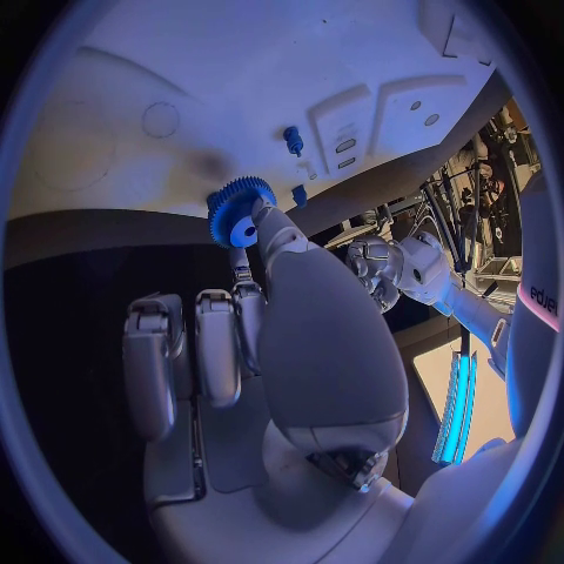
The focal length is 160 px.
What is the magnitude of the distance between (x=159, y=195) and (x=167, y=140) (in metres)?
0.057

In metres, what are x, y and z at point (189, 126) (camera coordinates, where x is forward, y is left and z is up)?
(0.075, 0.057, 0.082)

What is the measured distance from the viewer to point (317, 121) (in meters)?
0.102

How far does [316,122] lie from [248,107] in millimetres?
57

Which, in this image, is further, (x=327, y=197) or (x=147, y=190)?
(x=327, y=197)

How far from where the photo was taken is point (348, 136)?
0.410 ft

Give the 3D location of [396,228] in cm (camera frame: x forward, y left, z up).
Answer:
(123.5, -114.4, 41.0)

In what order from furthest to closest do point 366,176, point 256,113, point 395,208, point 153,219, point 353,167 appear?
point 395,208 → point 366,176 → point 353,167 → point 153,219 → point 256,113

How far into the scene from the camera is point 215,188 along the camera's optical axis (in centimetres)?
15.1

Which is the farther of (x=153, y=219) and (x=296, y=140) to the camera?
(x=153, y=219)

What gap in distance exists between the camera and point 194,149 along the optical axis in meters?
0.095

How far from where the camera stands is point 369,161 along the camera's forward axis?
187 millimetres

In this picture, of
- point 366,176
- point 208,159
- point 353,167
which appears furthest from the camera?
point 366,176

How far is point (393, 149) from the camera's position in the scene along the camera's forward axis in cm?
16.0

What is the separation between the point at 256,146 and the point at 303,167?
76 mm

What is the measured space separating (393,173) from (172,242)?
17.44 inches

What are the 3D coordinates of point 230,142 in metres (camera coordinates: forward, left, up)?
(0.105, 0.037, 0.089)

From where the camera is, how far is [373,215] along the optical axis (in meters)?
1.350

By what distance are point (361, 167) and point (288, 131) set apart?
0.498 feet

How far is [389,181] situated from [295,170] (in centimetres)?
28.6

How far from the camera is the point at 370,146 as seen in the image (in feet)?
0.484

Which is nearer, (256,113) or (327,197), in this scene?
(256,113)

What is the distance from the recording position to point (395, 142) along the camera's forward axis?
143 millimetres
